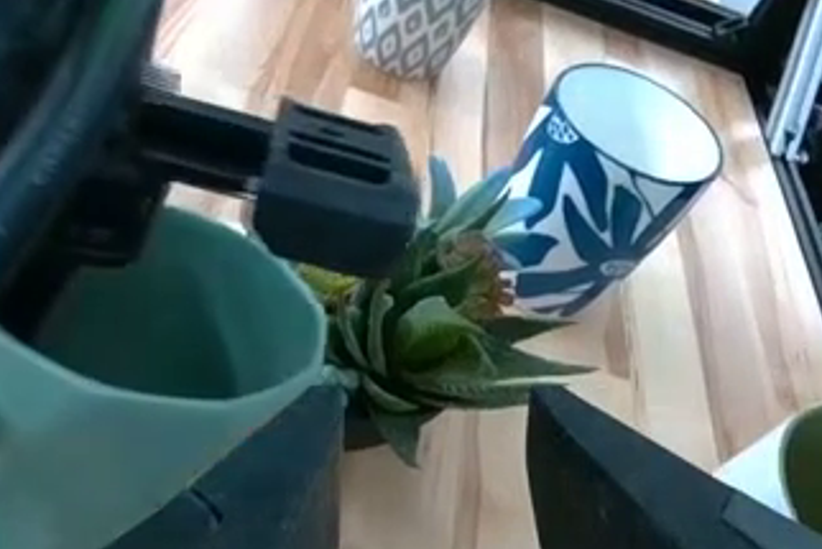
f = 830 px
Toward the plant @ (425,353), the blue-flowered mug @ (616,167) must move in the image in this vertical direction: down.
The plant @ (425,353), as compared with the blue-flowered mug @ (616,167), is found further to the left in the image.
